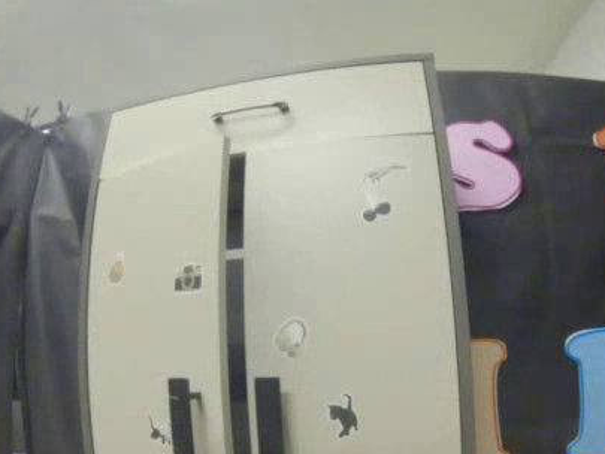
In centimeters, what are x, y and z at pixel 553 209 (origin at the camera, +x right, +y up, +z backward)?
(52.2, 6.1, -91.5)

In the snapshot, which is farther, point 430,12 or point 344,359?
point 430,12

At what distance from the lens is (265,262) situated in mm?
609

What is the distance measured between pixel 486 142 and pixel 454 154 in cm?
8.3

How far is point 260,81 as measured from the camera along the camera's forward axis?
732 mm

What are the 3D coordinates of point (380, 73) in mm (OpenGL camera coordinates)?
(109, 270, -696)

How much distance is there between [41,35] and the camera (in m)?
1.998

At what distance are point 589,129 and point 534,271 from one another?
1.448ft

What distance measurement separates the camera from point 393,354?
0.533 metres

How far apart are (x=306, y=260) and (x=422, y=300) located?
6.04 inches

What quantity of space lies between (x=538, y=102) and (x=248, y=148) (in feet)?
2.462

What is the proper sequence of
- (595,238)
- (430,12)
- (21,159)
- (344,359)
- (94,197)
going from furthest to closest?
(430,12), (21,159), (595,238), (94,197), (344,359)

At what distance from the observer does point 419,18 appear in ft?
7.356

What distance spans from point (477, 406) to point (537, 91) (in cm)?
85.1

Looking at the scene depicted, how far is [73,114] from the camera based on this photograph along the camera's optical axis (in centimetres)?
123.1

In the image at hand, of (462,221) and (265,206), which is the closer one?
(265,206)

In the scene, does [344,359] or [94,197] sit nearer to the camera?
[344,359]

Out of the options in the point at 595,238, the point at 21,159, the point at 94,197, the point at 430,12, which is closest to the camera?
the point at 94,197

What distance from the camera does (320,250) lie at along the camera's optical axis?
1.966 ft

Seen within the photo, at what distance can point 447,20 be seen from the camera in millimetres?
2245

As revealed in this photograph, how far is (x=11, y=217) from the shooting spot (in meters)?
1.020

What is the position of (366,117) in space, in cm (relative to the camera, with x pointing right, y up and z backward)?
(8.6, 18.0, -66.6)

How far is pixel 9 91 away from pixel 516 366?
2.933 m
